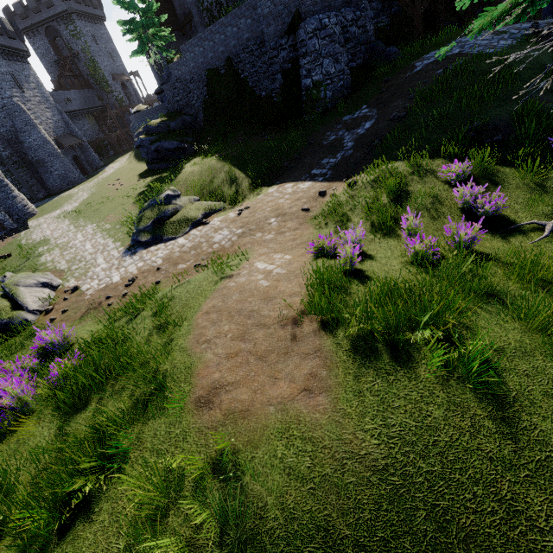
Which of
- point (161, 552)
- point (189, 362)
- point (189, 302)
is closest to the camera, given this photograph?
point (161, 552)

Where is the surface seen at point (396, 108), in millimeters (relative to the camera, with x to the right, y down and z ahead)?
(4683, -6577, 10820)

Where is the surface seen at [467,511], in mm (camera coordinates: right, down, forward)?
(1689, 2087, 2451)

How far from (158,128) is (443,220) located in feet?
90.3

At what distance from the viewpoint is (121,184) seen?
25.2 metres

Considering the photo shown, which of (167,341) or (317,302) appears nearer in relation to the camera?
(317,302)

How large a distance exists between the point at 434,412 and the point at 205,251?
8388 millimetres

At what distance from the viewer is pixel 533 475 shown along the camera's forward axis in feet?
8.08

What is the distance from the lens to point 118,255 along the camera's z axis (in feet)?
39.1

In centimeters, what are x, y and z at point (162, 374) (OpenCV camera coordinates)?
(-187, 162, 456)

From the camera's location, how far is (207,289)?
6730 mm

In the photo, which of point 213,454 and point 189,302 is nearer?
point 213,454

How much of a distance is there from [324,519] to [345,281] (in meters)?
3.46

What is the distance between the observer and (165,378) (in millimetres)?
4477

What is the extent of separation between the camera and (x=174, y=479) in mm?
3055

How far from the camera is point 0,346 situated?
8.27 metres

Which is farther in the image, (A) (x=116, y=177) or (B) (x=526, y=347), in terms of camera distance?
(A) (x=116, y=177)

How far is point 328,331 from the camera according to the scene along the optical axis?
420 cm

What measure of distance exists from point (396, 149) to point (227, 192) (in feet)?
26.6

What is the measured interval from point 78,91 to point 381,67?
51531 mm

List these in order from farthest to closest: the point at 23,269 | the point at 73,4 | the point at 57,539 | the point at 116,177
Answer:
the point at 73,4, the point at 116,177, the point at 23,269, the point at 57,539

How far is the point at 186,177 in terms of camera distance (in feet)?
57.3

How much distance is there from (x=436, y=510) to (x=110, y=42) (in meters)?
76.7
